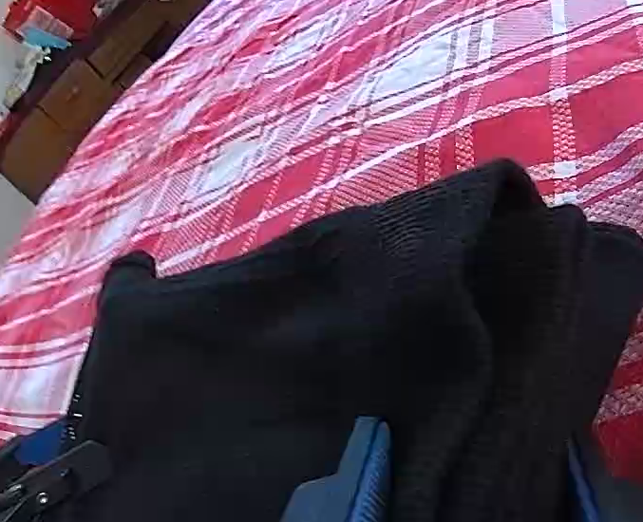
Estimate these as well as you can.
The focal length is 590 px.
Which is further into the scene, the spot at pixel <62, 140> or the spot at pixel <117, 128>? Use a full sentence.
Answer:
Comparing the spot at pixel <117, 128> and the spot at pixel <62, 140>, the more distant object is the spot at pixel <62, 140>.
How far does the camera sit from the spot at pixel <214, 309>? Use a full sentence.
Answer:
The z-distance from the camera to the spot at pixel <214, 309> is 0.192 m.
Report the depth value at the spot at pixel <36, 30>. Use a full sentence.
Answer:
The spot at pixel <36, 30> lies at roughly 2.225 m from the camera.
Can you see whether the spot at pixel <25, 37> or the spot at pixel <9, 475> is farther from the camera? Use a full sentence.
Answer:
Of the spot at pixel <25, 37> and the spot at pixel <9, 475>, the camera is farther from the spot at pixel <25, 37>.
I want to know how far the spot at pixel <569, 265> is from the camera. Use a full sentence.
Answer:
The spot at pixel <569, 265> is at a depth of 0.113 m.
Measure how far the spot at pixel <569, 265> and the spot at pixel <62, 140> are from each other. Use a full sentence.
Answer:
As the crow flies, the spot at pixel <569, 265> to the spot at pixel <62, 140> is 2.178 m.
